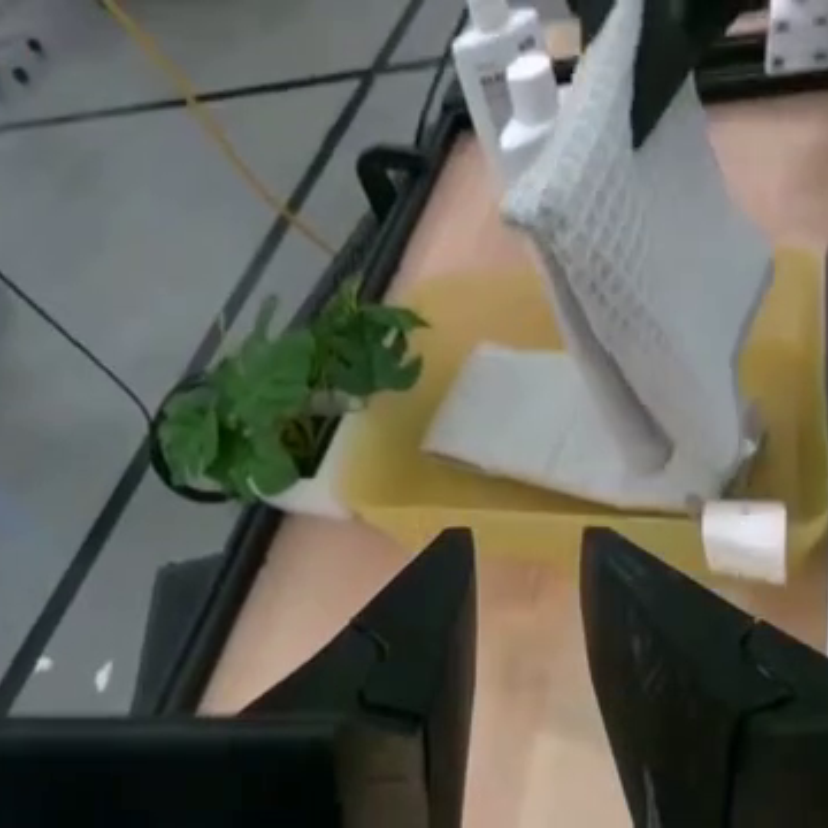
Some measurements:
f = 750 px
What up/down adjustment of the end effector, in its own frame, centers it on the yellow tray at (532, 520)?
down by 127mm
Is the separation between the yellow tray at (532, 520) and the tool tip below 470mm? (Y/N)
Y
